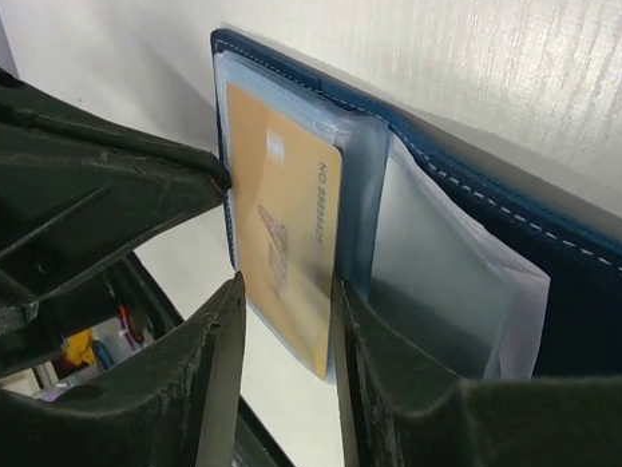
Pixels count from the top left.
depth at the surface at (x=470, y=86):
0.103 metres
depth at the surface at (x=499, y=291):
0.106 metres
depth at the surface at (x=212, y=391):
0.095 metres
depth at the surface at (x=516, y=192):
0.102 metres
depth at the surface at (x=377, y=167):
0.124 metres
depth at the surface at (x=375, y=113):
0.123 metres
